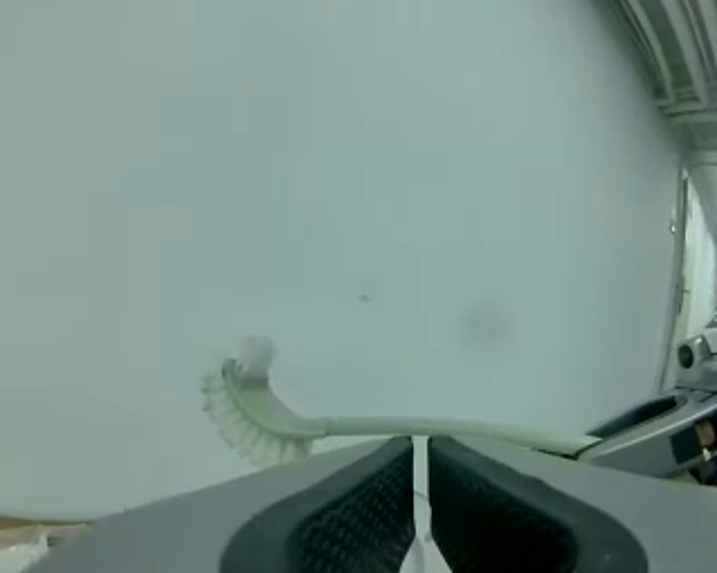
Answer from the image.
closer to viewer the surface at column 657, row 66 vs the surface at column 405, row 279:
the surface at column 405, row 279
the surface at column 549, row 129 camera range:
91 centimeters
measured depth of the surface at column 174, row 277:
47 centimeters
sensor-to-surface at column 581, row 25 distance:
101 centimeters
Distance (the surface at column 581, row 25, the surface at column 657, row 66):
99 centimeters
